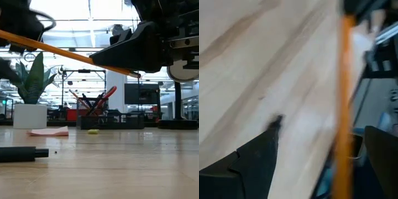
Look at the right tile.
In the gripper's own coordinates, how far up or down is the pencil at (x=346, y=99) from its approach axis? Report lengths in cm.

2.4 up

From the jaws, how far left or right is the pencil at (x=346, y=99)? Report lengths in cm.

1.2 right

